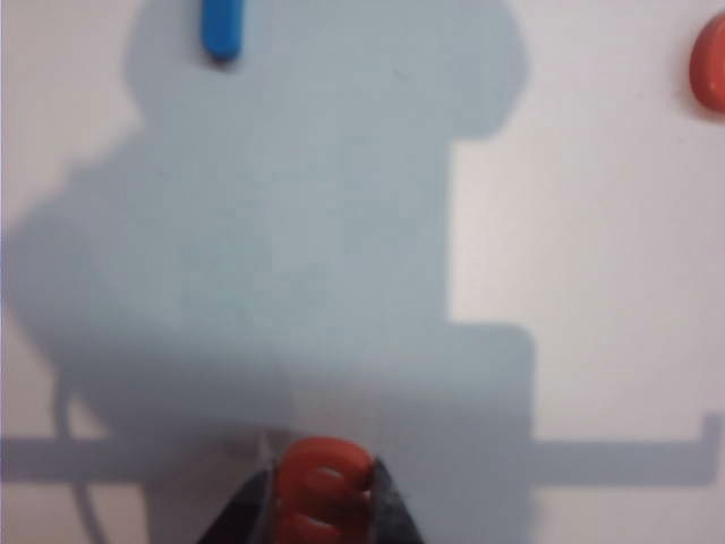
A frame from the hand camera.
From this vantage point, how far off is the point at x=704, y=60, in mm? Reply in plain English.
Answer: The camera sees the point at x=704, y=60 at a depth of 106 millimetres.
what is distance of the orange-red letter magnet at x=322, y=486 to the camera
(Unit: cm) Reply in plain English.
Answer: The orange-red letter magnet at x=322, y=486 has a depth from the camera of 9.4 centimetres.
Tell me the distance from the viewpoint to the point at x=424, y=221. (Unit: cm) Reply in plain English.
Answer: The z-distance from the camera to the point at x=424, y=221 is 11.4 centimetres.
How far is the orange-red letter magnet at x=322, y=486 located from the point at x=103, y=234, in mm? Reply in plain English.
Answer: Straight-line distance, the orange-red letter magnet at x=322, y=486 to the point at x=103, y=234: 72 millimetres.
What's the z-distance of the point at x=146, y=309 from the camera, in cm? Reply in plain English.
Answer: The distance between the lens and the point at x=146, y=309 is 11.8 centimetres.
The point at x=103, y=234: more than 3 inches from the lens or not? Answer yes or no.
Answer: Yes
